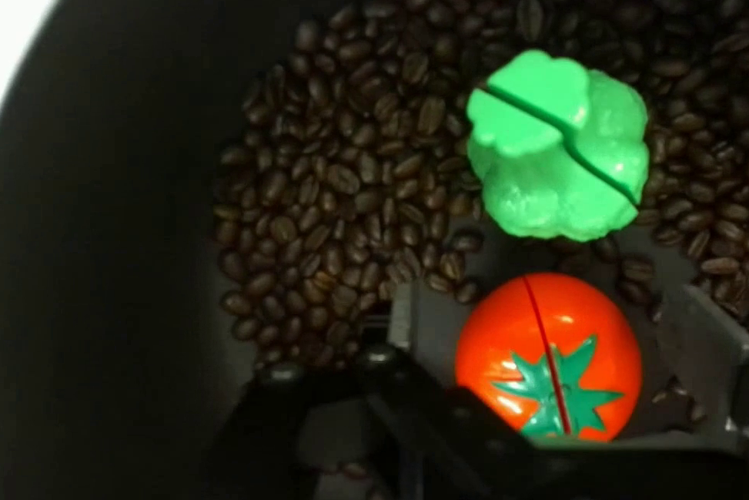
> need width of the green toy broccoli at column 560, row 117
In inches, please.
about 2.1 in
> How far does the camera sit from the red toy tomato at column 549, row 352? In inches, please.
about 6.6 in
> The black pot at column 105, row 364 to the red toy tomato at column 549, row 352, how far? In inches, please.
about 4.8 in
